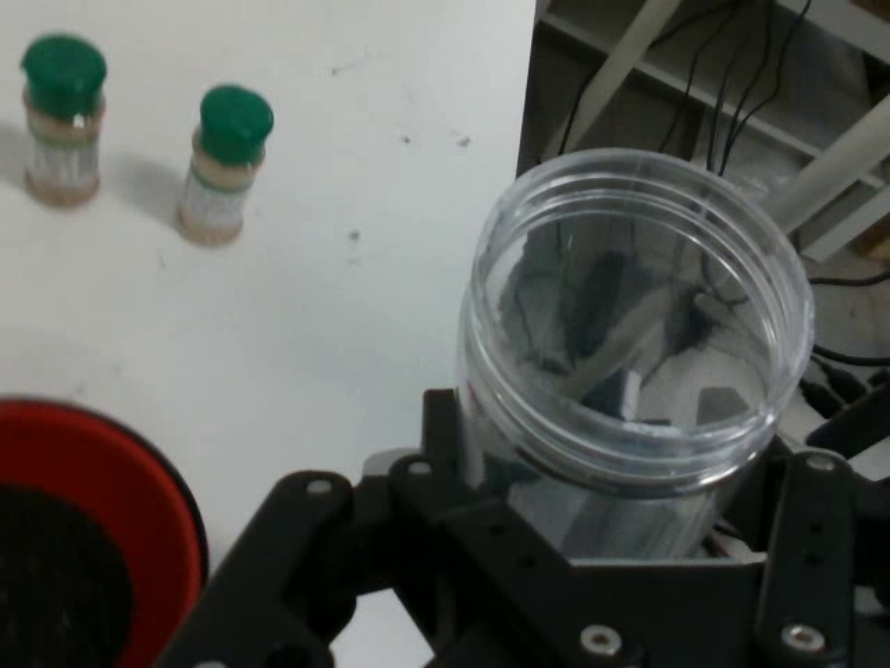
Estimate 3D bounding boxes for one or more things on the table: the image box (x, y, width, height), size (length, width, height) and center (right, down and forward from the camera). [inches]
- green-capped spice bottle: [21, 35, 86, 171], [1.4, 1.3, 4.0], [-7.7, -4.0, 17.1] in
- green-capped spice bottle: [178, 85, 96, 160], [1.3, 1.3, 4.0], [-4.8, -3.3, 18.1] in

